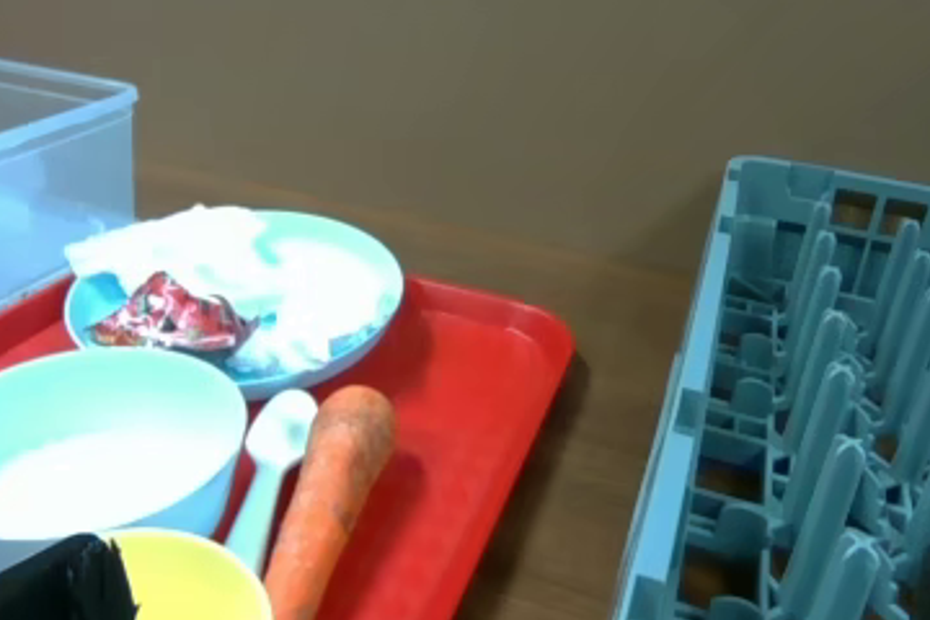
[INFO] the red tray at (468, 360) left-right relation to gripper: left
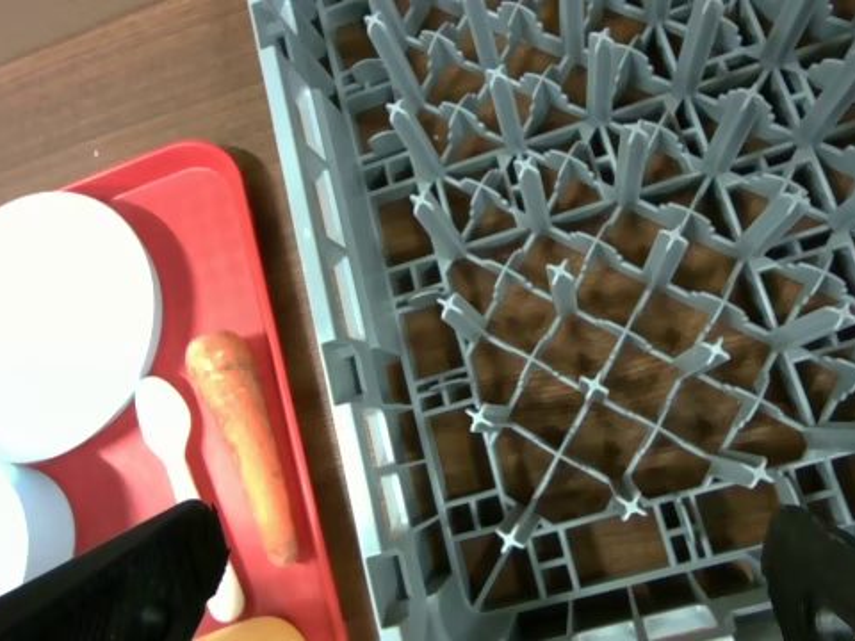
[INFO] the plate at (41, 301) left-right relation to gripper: left
